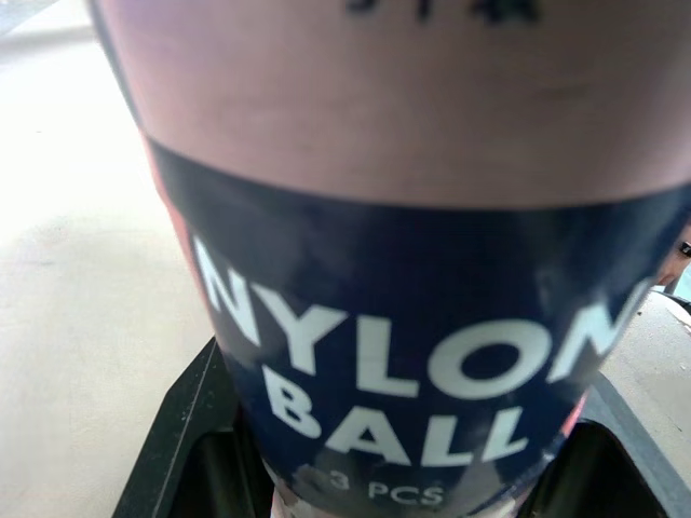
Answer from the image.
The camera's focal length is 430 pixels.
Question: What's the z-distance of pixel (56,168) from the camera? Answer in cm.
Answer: 18.8 cm

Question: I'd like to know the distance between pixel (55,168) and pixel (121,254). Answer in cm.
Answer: 7.7 cm

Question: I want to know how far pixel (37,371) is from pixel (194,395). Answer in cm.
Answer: 7.3 cm

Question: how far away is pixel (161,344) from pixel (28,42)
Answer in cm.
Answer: 26.7 cm

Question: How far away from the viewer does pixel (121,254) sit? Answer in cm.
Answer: 14.6 cm

